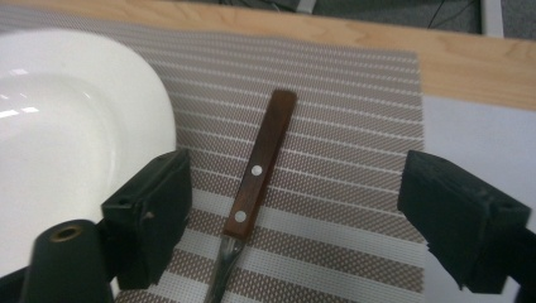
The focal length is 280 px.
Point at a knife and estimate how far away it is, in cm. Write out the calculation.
Pixel: (239, 225)
Endpoints: (238, 193), (262, 202)
Span in the image = √((262 − 238)² + (202 − 193)²) = 26 px
True span ≈ 1.4 cm
Distance from the camera = focal length × true span / span in the image = 280 × 1.4 / 26 = 15.1 cm
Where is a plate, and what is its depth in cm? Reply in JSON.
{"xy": [87, 123], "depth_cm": 17.0}
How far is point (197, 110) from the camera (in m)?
0.188
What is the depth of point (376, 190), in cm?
15.2
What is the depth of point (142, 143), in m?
0.141
